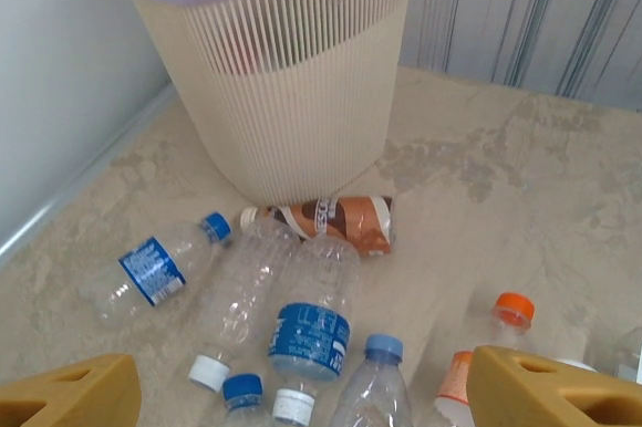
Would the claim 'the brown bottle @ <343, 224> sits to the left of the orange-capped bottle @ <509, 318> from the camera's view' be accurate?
yes
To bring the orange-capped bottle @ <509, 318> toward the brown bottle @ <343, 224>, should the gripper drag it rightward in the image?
no
